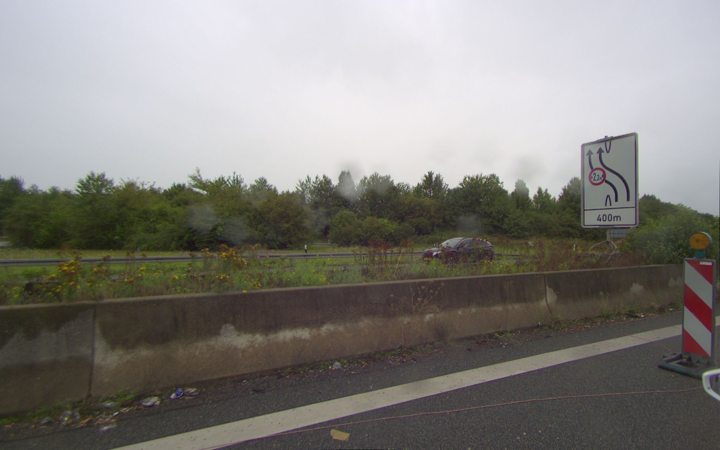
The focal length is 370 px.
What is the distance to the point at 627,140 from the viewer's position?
8.29 metres

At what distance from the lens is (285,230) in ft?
119

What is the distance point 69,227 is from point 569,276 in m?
41.6

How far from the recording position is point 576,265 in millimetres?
6812

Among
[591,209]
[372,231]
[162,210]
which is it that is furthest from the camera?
[372,231]

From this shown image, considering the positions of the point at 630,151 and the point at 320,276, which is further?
the point at 630,151

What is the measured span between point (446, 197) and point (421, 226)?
6.39 metres

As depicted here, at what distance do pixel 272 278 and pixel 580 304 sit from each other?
5.22 meters

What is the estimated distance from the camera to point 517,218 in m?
60.4

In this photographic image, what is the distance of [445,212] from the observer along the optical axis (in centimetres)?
6246

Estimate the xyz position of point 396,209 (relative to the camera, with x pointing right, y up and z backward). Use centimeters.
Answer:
(584, 311, -6359)

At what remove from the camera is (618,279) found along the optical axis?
276 inches

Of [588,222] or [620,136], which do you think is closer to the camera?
[620,136]

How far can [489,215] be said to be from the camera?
2451 inches

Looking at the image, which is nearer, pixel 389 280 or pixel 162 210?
pixel 389 280

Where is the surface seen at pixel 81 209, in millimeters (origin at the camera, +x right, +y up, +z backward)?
(-25924, 1593, -33995)

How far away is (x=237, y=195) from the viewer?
37163 millimetres

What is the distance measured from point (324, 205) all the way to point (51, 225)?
38292 millimetres

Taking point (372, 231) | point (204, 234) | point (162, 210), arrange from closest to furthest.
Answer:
point (204, 234) < point (162, 210) < point (372, 231)

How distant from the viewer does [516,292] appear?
18.8 ft

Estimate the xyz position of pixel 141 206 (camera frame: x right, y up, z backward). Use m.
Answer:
(-22.22, 2.01, -37.06)

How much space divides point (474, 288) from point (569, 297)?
84.6 inches

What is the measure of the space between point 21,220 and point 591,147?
160 feet
